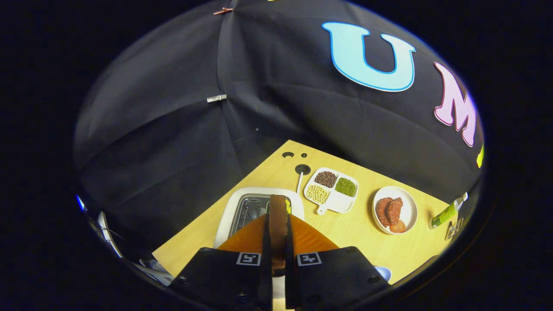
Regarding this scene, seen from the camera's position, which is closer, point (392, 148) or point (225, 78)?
point (392, 148)

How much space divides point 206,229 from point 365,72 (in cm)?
70.1

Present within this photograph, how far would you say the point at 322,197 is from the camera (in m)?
0.382

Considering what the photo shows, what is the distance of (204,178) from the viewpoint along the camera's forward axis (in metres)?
0.694

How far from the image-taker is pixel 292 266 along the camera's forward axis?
0.061 metres

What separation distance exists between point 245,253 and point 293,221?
6.9 cm

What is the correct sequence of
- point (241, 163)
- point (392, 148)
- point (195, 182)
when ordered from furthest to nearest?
1. point (241, 163)
2. point (195, 182)
3. point (392, 148)

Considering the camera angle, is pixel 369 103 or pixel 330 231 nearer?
pixel 330 231

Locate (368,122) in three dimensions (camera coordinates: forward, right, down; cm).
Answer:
(41.1, 31.0, -15.6)

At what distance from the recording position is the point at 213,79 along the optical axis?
20.01 inches

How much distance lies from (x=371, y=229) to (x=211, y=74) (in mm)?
916

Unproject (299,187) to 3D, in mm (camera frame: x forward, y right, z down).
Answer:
(414, 56, 91)

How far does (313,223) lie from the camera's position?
1.075ft

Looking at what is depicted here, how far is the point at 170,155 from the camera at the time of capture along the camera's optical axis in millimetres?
502

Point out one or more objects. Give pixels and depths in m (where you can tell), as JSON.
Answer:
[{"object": "white plate", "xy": [395, 210], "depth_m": 0.295}, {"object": "white toaster", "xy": [242, 207], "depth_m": 0.199}, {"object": "small green bottle", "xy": [447, 212]}, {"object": "pale wooden desk", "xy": [358, 233], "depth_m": 0.289}]

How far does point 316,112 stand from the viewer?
1.664 feet

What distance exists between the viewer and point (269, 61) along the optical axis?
43.6 centimetres

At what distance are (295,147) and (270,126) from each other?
20.0 centimetres
